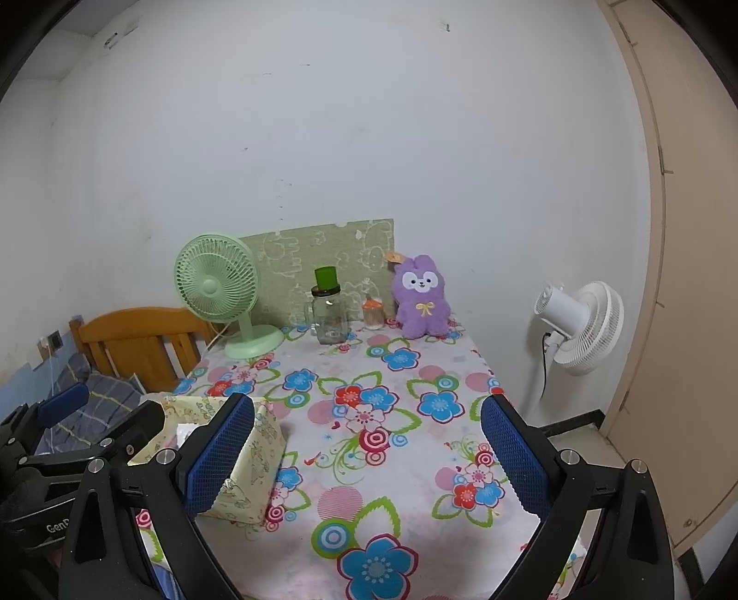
How far away from the viewer does the purple plush sit?
Answer:
26.5 inches
Can I get the width of the purple plush?
Answer:
4.7 inches
the yellow fabric box or the green desk fan nearer to camera
Answer:
the yellow fabric box
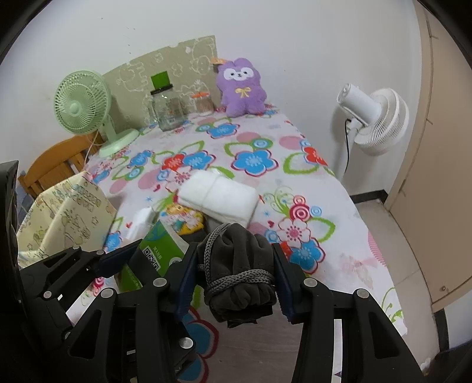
How far away from the viewer does the purple plush toy sit?
Answer:
17.4 inches
the white cloth at pixel (228, 201) or the white floor fan nearer to camera
Answer:
the white cloth
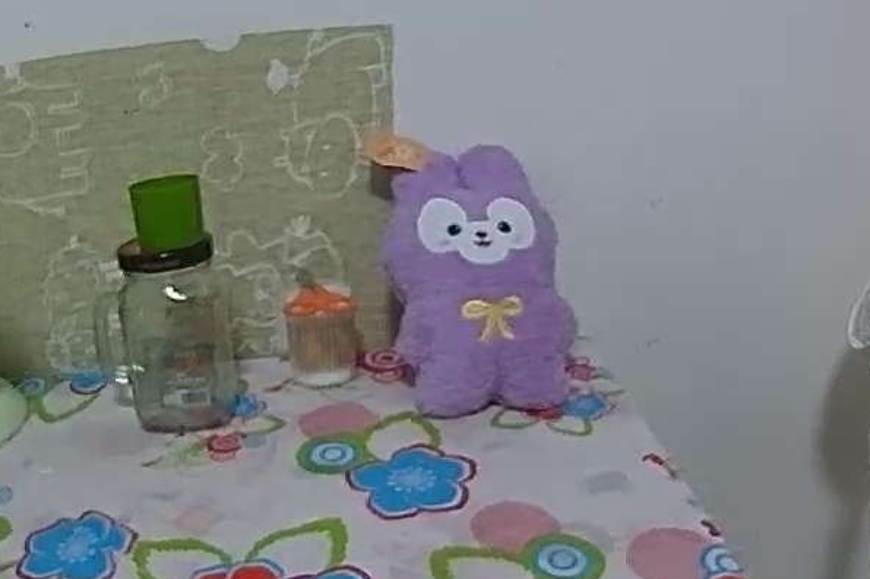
How far away from the viewer does the purple plush bunny sit?
Answer:
25.5 inches
